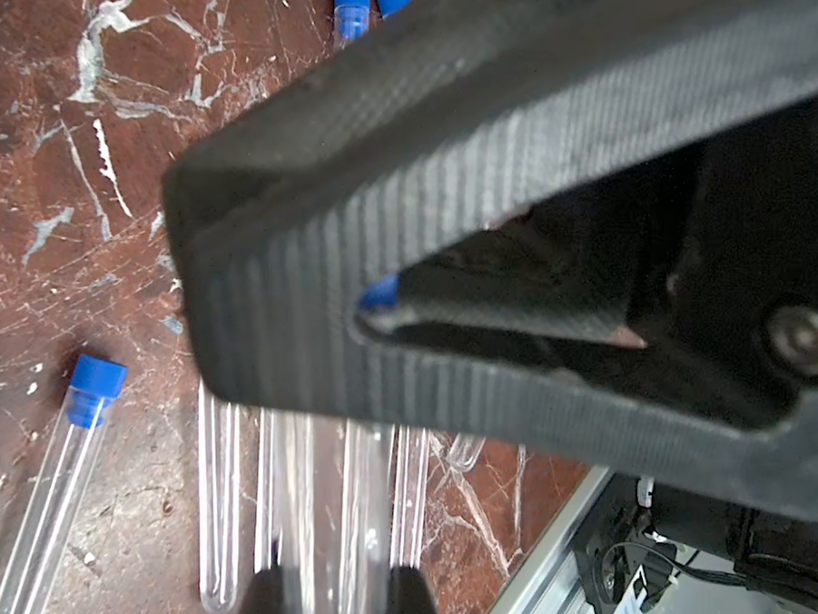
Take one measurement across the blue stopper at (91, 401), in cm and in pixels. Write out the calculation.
True span: about 2.1 cm
Endpoints: (83, 428), (104, 360)
Span in pixels = sqrt((104 - 83)^2 + (428 - 360)^2) = 71 px
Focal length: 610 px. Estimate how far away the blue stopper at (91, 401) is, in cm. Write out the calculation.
Depth = focal length * true span / span in pixels = 610 * 2.1 / 71 = 18.0 cm
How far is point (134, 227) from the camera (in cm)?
21.4
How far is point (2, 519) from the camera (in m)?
0.188
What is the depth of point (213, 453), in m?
0.235
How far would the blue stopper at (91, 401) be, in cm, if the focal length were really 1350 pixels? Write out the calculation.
Depth = focal length * true span / span in pixels = 1350 * 2.1 / 71 = 39.9 cm
